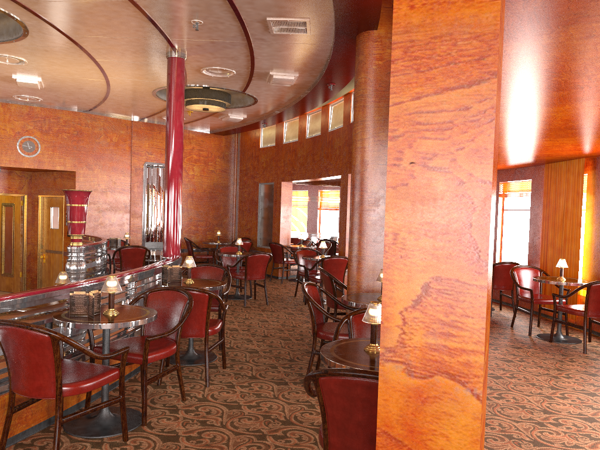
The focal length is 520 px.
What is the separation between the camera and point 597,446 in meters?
3.29

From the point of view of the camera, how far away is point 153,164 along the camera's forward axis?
1074 cm

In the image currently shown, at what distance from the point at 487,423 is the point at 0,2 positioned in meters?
5.32

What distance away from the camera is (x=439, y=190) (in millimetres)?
1332

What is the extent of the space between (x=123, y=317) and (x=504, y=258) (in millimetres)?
7211

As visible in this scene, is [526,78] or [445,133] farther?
[526,78]

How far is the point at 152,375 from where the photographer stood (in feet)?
14.4

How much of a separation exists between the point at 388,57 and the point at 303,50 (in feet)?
4.01

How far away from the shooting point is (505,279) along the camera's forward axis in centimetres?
754

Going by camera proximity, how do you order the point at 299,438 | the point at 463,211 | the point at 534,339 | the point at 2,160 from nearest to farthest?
the point at 463,211 → the point at 299,438 → the point at 534,339 → the point at 2,160

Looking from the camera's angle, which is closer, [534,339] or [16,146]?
[534,339]

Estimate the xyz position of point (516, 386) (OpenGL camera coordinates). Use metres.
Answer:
(1.84, -1.31, -4.43)

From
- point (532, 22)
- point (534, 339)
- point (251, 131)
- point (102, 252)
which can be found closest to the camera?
point (532, 22)

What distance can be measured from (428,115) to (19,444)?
3.05m

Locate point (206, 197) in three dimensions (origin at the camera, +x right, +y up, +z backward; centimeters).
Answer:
(-214, 79, -1190)

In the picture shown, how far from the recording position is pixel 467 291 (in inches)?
51.6

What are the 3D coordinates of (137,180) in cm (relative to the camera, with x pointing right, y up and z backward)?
(-329, 106, -1056)

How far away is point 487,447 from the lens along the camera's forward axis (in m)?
3.23

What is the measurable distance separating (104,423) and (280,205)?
785 centimetres

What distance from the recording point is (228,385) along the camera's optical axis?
422 cm

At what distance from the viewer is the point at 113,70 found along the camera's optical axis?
6817 mm

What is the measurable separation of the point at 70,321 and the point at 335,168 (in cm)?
618
